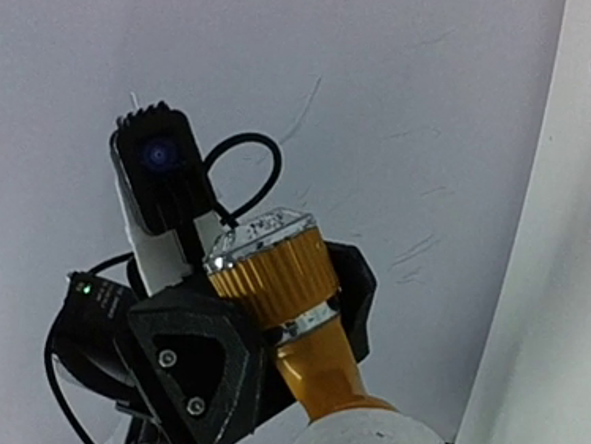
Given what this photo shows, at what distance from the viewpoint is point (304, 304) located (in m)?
0.157

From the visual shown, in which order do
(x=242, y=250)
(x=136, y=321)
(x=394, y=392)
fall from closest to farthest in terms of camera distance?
(x=242, y=250) → (x=136, y=321) → (x=394, y=392)

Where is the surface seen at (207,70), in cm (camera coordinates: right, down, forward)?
(-9.8, -16.7, 58.2)

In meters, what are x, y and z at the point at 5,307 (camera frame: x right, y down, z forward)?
(-0.385, 0.101, 0.646)

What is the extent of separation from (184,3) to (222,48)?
68 millimetres

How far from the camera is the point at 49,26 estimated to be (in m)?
0.572

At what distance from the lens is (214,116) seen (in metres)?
0.592

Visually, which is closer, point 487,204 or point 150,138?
point 150,138

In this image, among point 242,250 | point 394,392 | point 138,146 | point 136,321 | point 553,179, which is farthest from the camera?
point 394,392

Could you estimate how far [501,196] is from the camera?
603 mm

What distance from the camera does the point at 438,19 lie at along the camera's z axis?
562 millimetres

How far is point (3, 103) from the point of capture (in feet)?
1.933

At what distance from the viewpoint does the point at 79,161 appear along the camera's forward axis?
60.4 centimetres

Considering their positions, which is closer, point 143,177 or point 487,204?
point 143,177

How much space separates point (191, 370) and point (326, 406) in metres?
0.061

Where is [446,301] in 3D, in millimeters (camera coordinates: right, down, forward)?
(181, 94, 633)

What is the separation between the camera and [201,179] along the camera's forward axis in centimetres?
23.6

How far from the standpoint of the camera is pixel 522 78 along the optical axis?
22.44 inches

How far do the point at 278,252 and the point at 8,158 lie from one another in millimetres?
574

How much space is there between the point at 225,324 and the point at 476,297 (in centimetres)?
53.7

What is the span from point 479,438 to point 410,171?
1.063 feet

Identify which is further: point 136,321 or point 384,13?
point 384,13

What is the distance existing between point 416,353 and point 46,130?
0.525 metres
